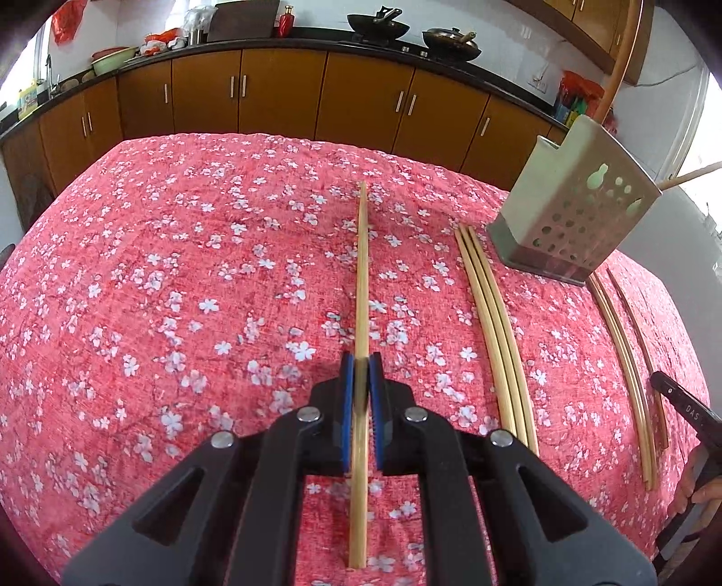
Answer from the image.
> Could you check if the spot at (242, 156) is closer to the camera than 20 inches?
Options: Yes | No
Yes
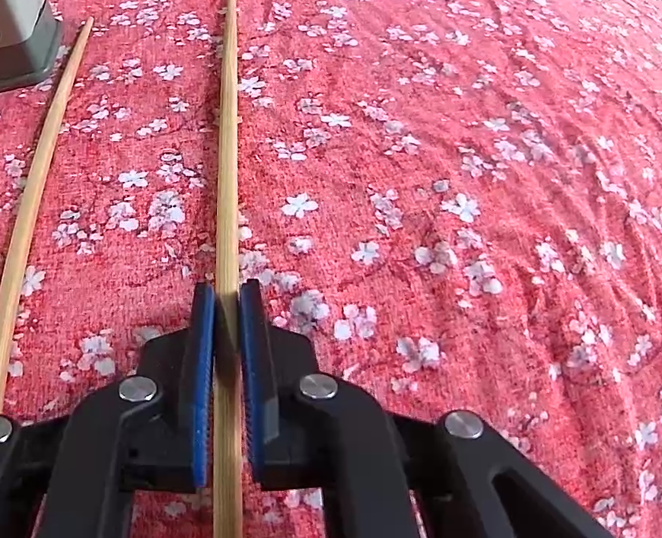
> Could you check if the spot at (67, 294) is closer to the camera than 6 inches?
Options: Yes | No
Yes
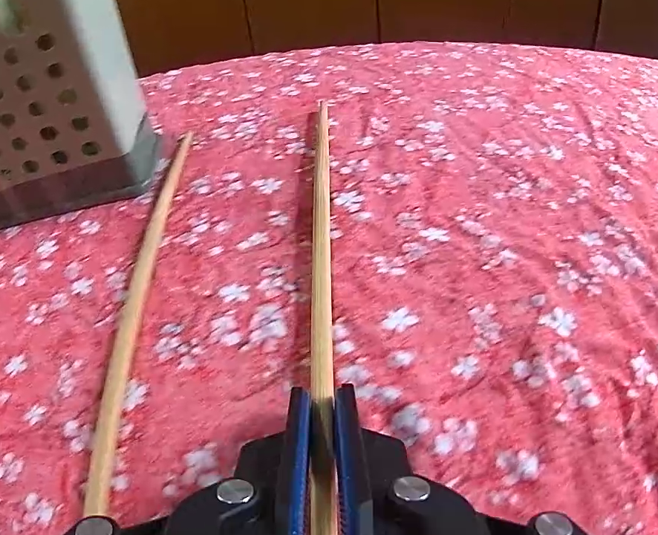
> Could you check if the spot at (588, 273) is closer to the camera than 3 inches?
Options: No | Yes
No
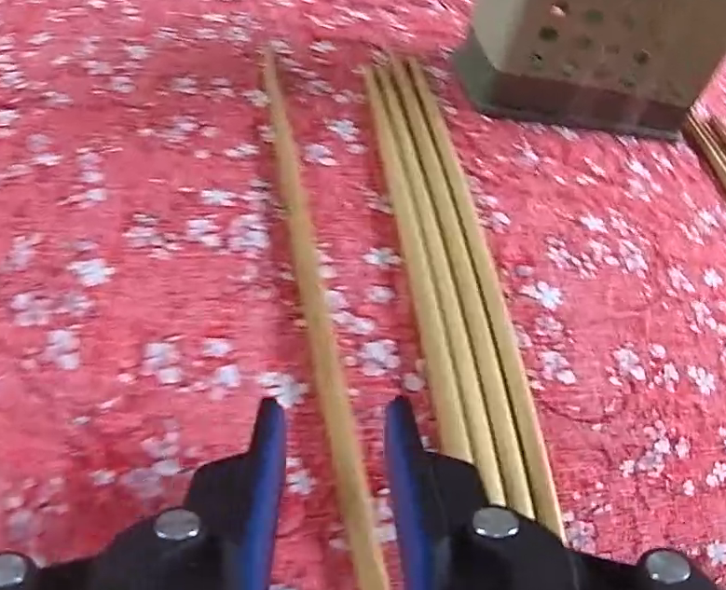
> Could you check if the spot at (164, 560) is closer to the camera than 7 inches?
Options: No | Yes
Yes
